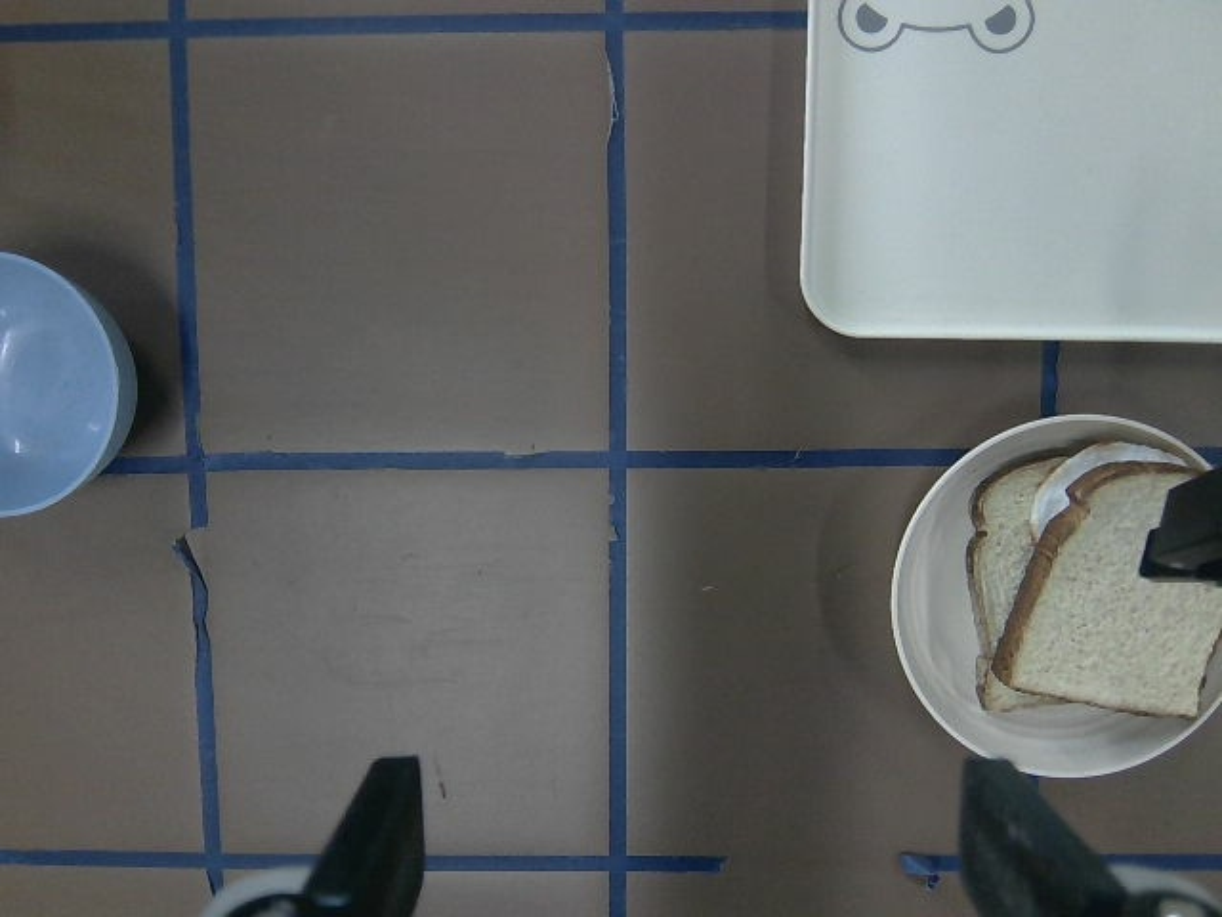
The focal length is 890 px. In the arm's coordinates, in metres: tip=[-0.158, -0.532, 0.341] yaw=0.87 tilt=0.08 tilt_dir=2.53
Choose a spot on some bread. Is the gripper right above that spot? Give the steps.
Bread: at (1096, 635)
Going straight down, the gripper lands at: (648, 541)
Error right in the image ≈ 0.236 m
Error up in the image ≈ -0.052 m
Image right, in the arm's axes = (cos(yaw), sin(yaw)) = (cos(0.87), sin(0.87)) = (0.645, 0.764)
Image up, in the arm's axes = (-sin(yaw), cos(yaw)) = (-0.764, 0.645)
Move = error right * image right + error up * image up = 0.236 * (0.645, 0.764) + (-0.052) * (-0.764, 0.645) = (0.192, 0.147) m
New position = tip + move = (-0.158, -0.532) + (0.192, 0.147) = (0.034, -0.385) m
Distance to move = sqrt(0.192^2 + 0.147^2) = 0.242 m
Lined up (within 0.02 m)? 0.242 >= 0.02, so no
